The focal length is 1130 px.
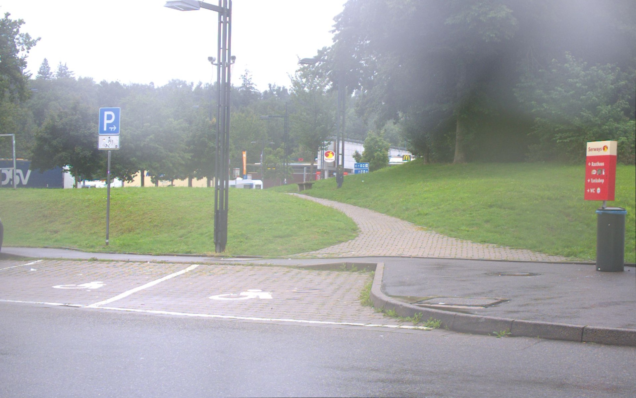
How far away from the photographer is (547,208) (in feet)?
94.1

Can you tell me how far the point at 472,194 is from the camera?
106 ft

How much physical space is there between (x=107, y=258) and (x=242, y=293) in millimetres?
6768

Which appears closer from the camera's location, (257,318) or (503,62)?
(257,318)

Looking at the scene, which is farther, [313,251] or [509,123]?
[509,123]

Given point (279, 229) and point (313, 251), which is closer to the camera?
point (313, 251)

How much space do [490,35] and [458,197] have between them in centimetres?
1382

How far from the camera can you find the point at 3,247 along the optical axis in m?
23.3

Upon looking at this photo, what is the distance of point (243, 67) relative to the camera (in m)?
23.3

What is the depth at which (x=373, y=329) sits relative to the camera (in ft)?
40.1

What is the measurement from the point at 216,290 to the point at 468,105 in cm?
2933

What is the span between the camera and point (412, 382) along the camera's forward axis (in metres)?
8.62

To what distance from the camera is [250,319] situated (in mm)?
13493

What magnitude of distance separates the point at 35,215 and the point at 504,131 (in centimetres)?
2511

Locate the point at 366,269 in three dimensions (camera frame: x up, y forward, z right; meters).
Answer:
(-1.24, 18.98, 0.85)

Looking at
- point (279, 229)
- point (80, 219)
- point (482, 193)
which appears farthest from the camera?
point (482, 193)

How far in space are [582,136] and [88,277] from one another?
2729 cm

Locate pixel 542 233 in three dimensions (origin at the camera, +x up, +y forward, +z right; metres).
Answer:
(-0.88, 26.22, 5.23)

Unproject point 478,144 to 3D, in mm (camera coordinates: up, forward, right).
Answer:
(2028, 46098, 6601)

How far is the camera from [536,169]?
40348 millimetres

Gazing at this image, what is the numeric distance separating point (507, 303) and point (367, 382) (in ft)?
15.3

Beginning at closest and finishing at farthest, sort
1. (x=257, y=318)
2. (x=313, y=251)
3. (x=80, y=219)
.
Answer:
(x=257, y=318) < (x=313, y=251) < (x=80, y=219)

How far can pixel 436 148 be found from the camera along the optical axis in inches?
2115
